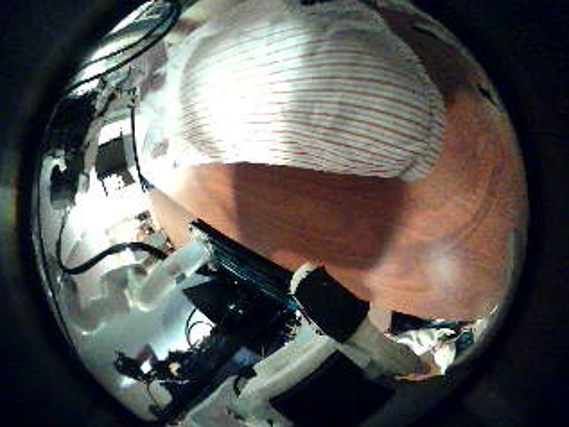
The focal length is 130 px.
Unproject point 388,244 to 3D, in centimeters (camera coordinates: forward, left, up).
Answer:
(11.0, -10.0, -3.1)

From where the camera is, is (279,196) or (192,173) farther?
(192,173)

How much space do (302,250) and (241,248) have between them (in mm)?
259

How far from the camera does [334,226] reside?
0.425ft

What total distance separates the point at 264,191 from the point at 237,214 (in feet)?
0.22

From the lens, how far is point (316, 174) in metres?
0.12

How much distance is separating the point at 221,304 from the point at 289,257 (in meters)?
0.42

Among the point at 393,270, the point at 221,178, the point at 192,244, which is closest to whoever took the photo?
the point at 393,270

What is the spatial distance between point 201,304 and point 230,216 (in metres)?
0.40

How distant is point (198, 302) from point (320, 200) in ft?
1.70

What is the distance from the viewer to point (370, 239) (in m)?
0.12

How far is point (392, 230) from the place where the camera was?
103mm

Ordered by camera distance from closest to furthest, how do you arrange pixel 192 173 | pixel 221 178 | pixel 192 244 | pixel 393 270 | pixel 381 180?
1. pixel 381 180
2. pixel 393 270
3. pixel 221 178
4. pixel 192 173
5. pixel 192 244

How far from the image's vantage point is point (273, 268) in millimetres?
326

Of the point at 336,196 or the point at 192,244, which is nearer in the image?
the point at 336,196

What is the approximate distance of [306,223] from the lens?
14.4cm

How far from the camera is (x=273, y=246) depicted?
186 millimetres

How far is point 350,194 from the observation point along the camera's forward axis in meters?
0.11

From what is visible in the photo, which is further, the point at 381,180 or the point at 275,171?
the point at 275,171

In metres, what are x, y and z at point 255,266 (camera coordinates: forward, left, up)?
(0.342, 0.075, -0.141)

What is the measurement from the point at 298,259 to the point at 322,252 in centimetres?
3.7

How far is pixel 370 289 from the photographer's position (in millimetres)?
140

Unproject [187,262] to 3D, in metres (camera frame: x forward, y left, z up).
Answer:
(0.364, 0.312, -0.163)
